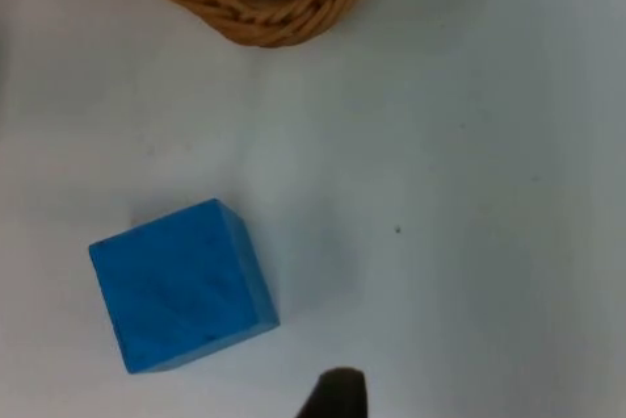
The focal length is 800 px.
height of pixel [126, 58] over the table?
0 millimeters
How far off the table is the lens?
340 millimeters
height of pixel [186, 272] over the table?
49 millimeters
